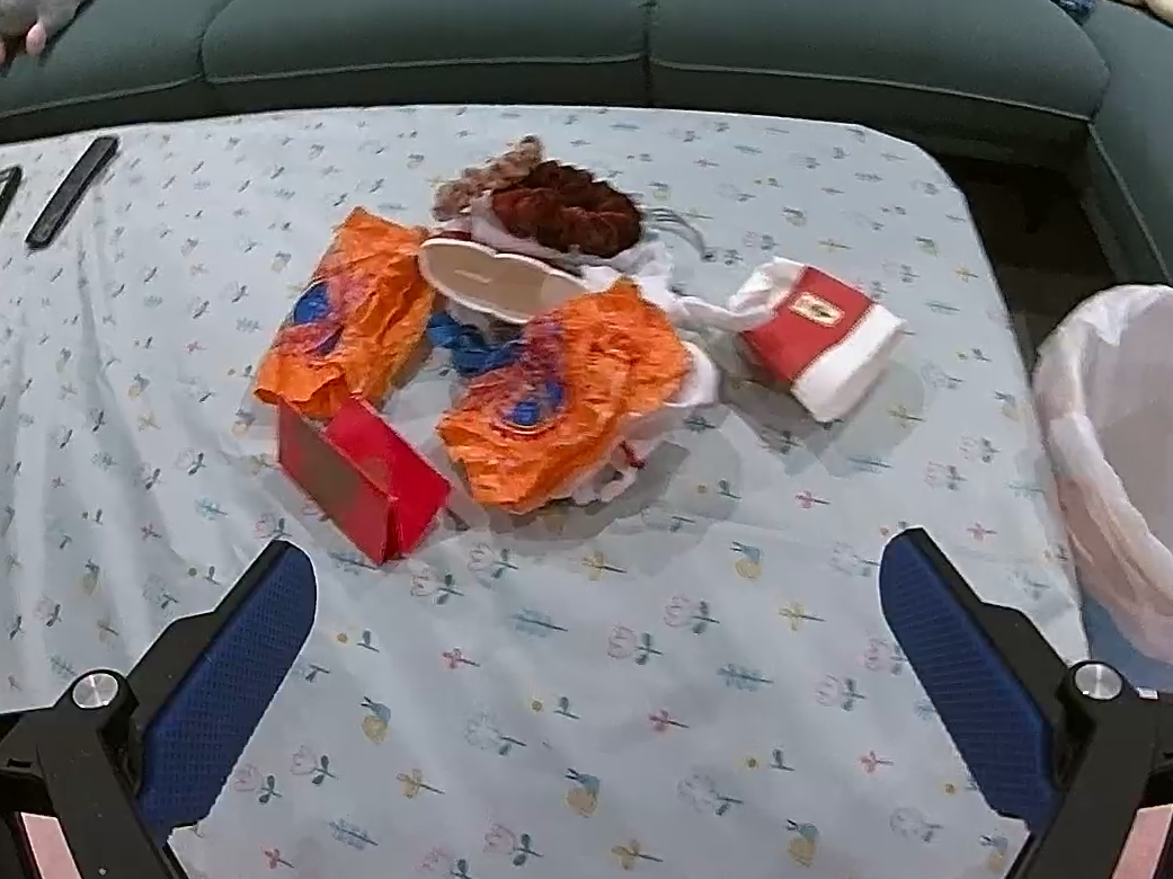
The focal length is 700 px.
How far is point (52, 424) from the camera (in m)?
0.372
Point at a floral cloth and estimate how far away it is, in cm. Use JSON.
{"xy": [591, 731], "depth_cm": 26.9}
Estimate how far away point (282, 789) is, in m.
0.246
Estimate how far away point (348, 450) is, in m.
0.356
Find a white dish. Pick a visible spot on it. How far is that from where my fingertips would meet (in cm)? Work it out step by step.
Where the fingertips would meet: at (590, 517), depth ≈ 13.1 cm
White dish: at (491, 277), depth ≈ 36.6 cm
Ahead = object depth − fingertip depth = 36.6 − 13.1 = 23.5 cm
Right of the fingertips ≈ -5.3 cm
Down from the fingertips ≈ -6.6 cm
Straight-line distance = √(ahead² + right² + down²) = √(23.5² + (-5.3)² + (-6.6)²) = 25.0 cm
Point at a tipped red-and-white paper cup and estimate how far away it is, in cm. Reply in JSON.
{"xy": [818, 327], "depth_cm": 37.2}
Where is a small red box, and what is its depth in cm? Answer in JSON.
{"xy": [364, 480], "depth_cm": 30.1}
